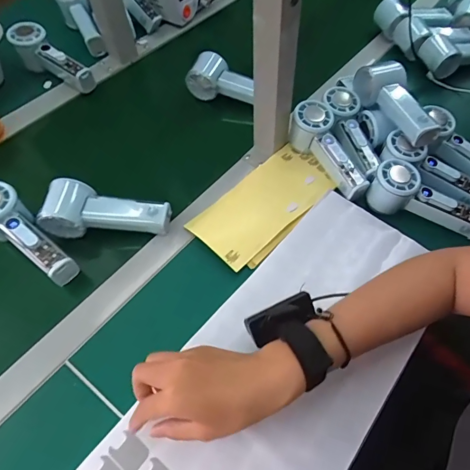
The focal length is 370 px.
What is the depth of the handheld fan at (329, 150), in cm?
54.6
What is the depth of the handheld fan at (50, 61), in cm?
62.8
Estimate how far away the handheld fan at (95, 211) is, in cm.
46.8
